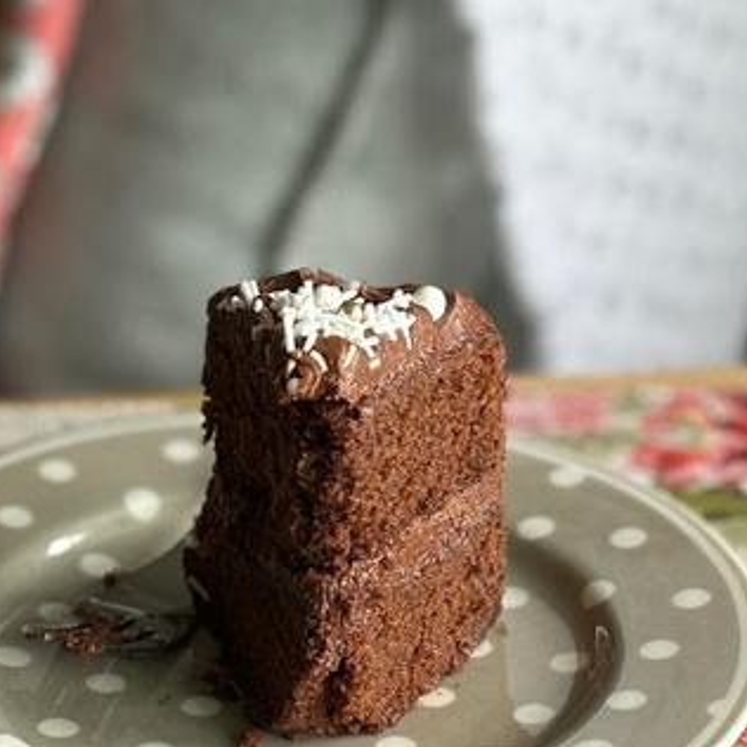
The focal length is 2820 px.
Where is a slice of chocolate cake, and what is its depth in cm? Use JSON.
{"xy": [351, 497], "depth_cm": 55.4}
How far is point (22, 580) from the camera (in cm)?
62.0
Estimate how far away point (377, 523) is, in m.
0.56
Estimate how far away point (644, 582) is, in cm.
60.7
